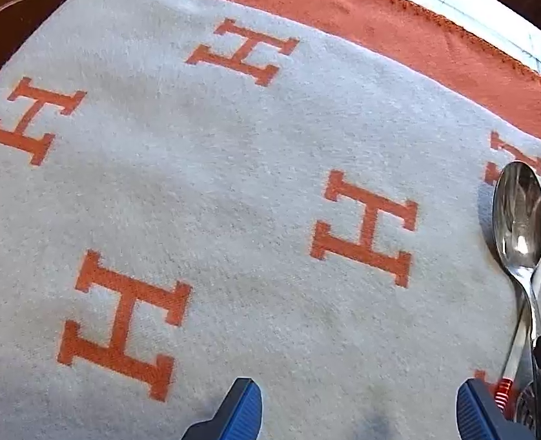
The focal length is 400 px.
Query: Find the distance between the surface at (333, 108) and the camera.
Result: approx. 0.195 m
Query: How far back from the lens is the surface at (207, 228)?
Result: approx. 0.157 m
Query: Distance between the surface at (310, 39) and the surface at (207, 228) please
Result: approx. 0.131 m
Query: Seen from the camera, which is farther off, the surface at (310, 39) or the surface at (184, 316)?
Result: the surface at (310, 39)
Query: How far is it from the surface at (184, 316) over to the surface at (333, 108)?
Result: approx. 0.122 m
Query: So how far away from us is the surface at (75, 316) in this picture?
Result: approx. 0.134 m
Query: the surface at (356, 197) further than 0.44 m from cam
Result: no
